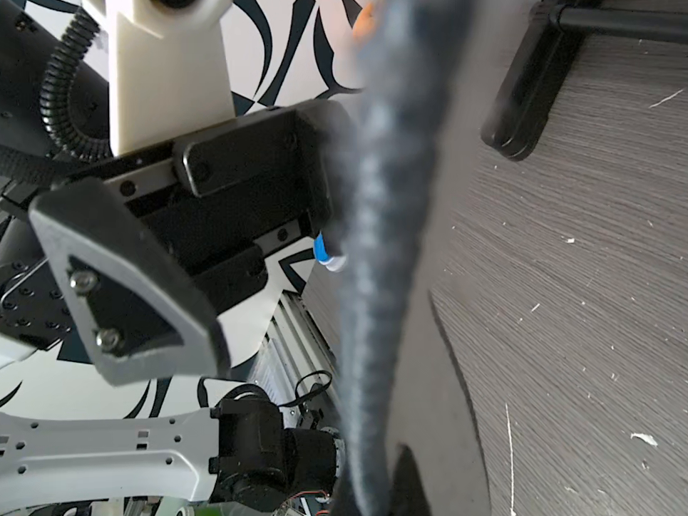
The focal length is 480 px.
[INFO] depth at point column 355, row 21: 70.4 cm.
[INFO] point column 573, row 250 to point column 219, row 109 straight line: 28.3 cm.
[INFO] depth to point column 130, row 260: 14.4 cm.
